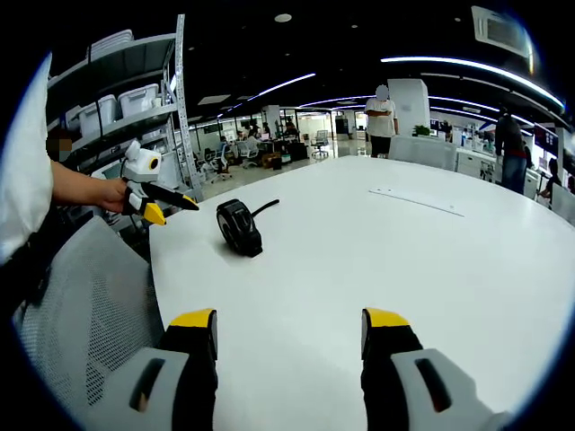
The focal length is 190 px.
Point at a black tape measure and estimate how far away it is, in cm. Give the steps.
Position in the image: (240, 233)
Edges: (247, 209), (247, 255)
Size in the image = 255 - 209 = 46 px
Actual size ~ 7.7 cm
Distance from the camera = focal length * actual size / size in the image = 190 * 7.7 / 46 = 31.8 cm
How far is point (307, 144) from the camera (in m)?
5.367
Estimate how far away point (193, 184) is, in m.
1.000
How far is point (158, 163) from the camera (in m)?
0.317
